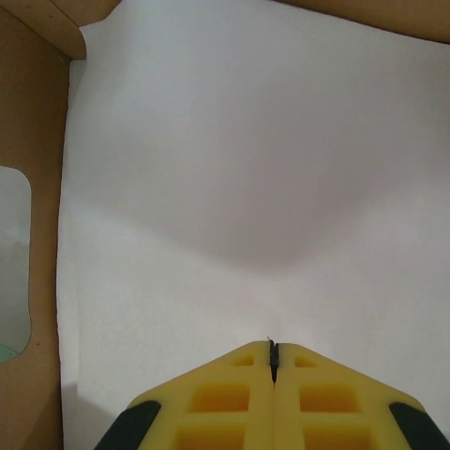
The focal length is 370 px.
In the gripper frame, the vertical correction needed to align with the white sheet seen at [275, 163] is 2.4 cm up.
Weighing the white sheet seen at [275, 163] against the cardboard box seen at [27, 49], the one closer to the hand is the white sheet.
